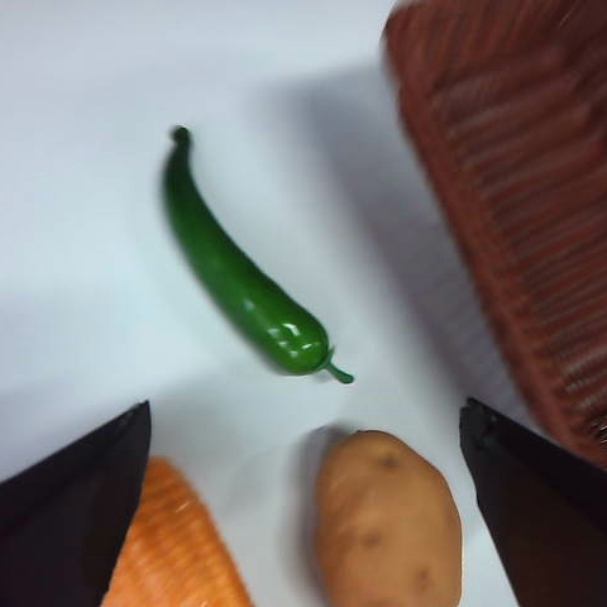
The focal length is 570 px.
Q1. Were the wrist camera rolled upside down about its lens axis, would the corn show up to the left or right of the potato?
A1. right

Q2. If the corn were turned to face toward the potato, which way would it face in the image, right or left?
A2. right

